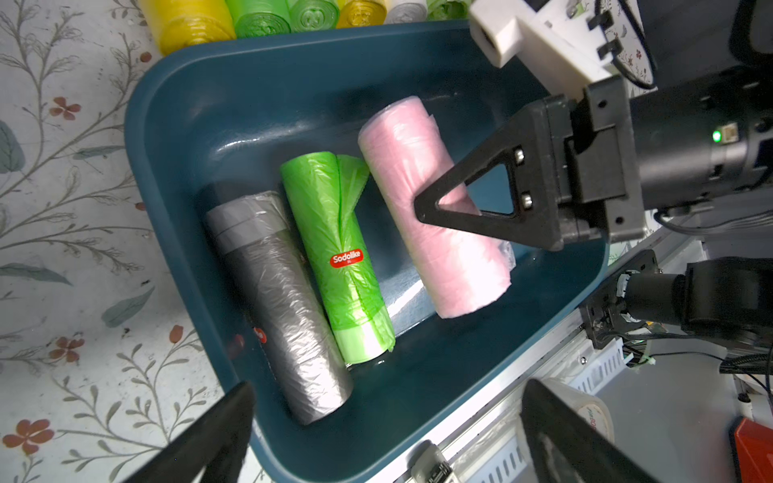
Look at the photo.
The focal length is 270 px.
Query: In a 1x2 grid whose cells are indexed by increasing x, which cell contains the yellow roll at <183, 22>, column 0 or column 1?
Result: column 0
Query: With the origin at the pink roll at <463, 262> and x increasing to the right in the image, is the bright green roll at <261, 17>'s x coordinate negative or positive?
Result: negative
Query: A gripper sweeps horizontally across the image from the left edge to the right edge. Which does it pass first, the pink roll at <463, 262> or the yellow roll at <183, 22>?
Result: the yellow roll
